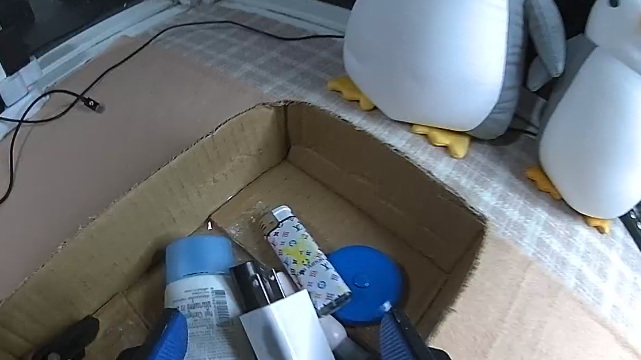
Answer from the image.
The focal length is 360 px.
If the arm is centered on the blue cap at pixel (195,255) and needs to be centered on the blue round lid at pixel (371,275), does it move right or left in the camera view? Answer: right
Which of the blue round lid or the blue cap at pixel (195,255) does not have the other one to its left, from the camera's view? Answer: the blue cap
